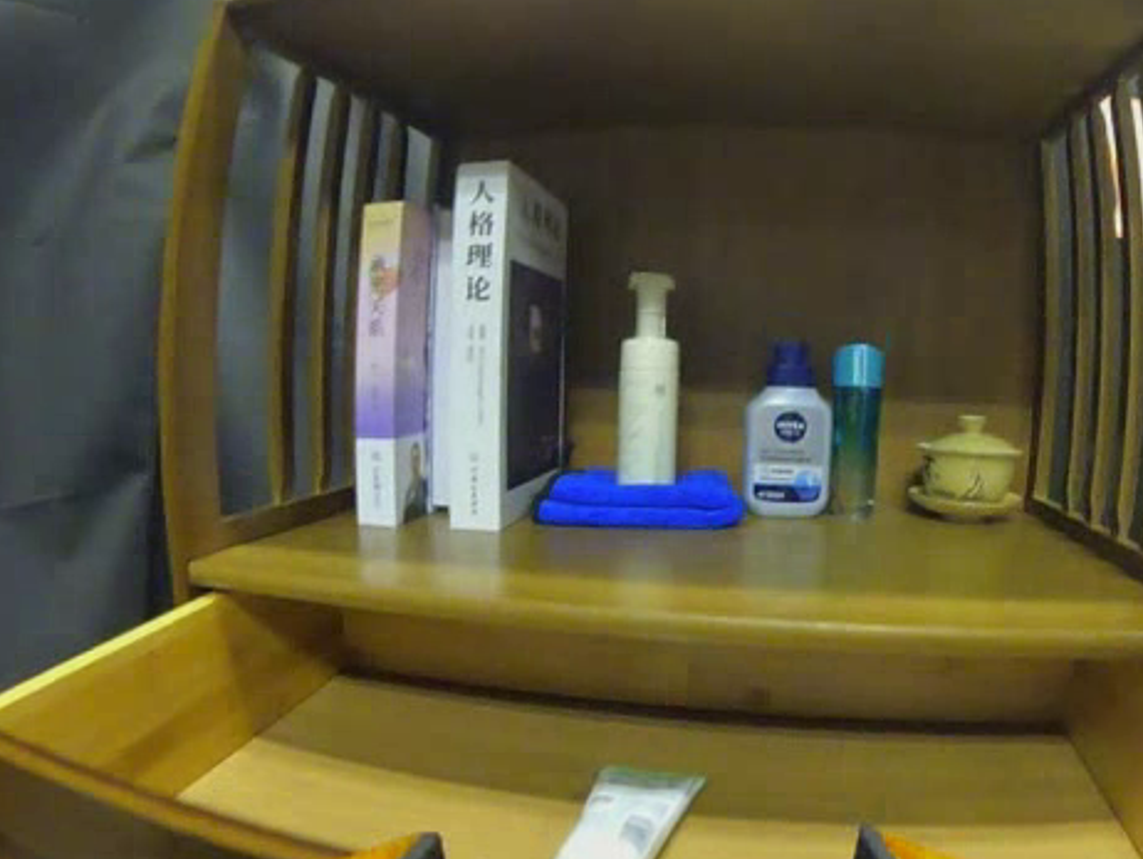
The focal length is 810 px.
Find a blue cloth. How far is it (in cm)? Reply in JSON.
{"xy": [686, 503], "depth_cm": 52.3}
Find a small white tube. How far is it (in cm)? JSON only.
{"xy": [632, 808], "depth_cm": 36.4}
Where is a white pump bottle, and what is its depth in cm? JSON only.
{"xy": [654, 355], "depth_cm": 56.2}
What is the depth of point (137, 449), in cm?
82.2
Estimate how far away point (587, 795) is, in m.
0.386
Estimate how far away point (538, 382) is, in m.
0.556
